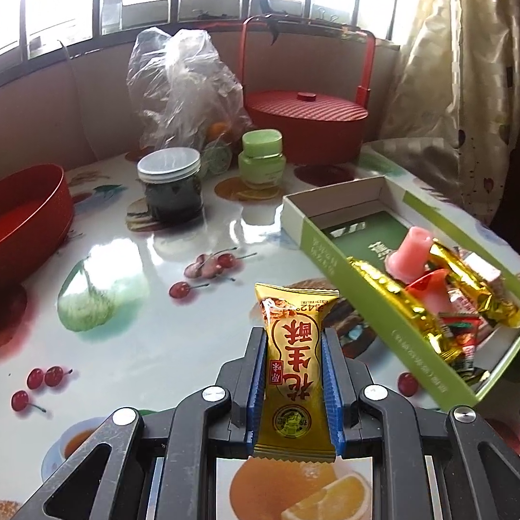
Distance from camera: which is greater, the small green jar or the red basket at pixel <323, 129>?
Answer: The red basket.
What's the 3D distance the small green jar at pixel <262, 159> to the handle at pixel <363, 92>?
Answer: About 283 mm.
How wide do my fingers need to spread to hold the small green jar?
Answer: About 56 mm.
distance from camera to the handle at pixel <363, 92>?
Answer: About 467 mm.
